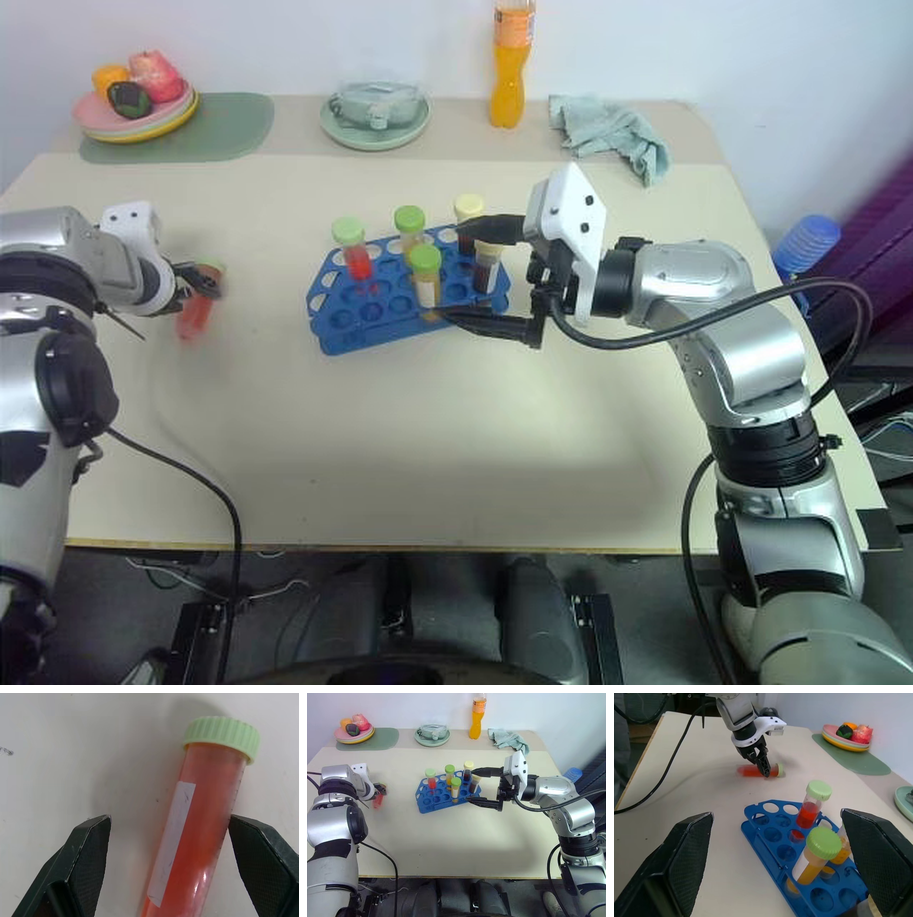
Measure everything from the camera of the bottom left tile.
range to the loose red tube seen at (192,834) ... 0.09 m
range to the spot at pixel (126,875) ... 0.11 m
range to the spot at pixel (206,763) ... 0.09 m
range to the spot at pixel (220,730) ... 0.09 m
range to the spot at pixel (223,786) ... 0.09 m
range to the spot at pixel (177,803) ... 0.09 m
